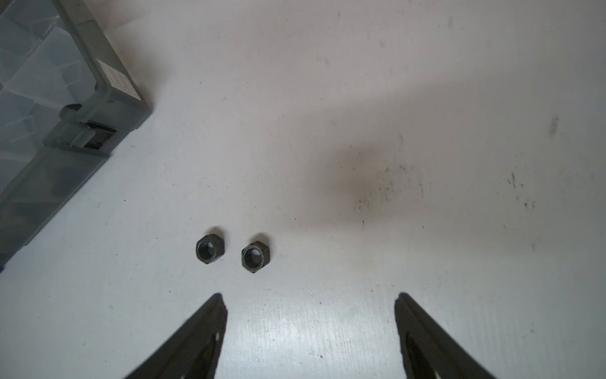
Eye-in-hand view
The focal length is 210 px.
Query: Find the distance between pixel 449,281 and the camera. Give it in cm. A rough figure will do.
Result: 15
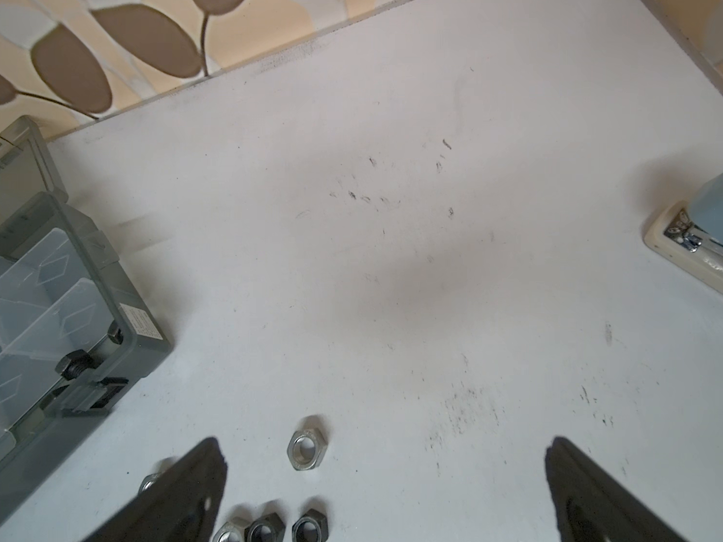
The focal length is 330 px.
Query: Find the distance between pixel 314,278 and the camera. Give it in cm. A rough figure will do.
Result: 29
